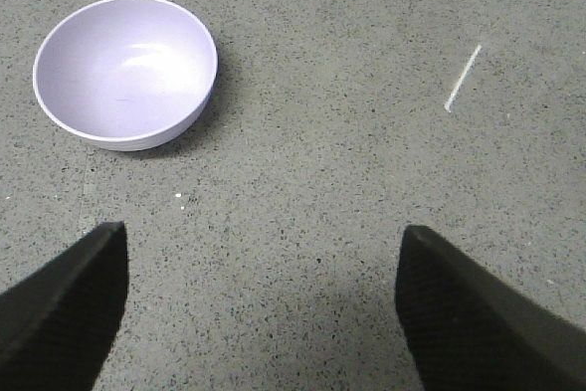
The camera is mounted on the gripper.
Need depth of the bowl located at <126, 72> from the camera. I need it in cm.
41.6

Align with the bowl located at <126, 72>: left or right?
left

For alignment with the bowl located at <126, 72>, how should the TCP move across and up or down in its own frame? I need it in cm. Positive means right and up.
(-11.5, -2.8)

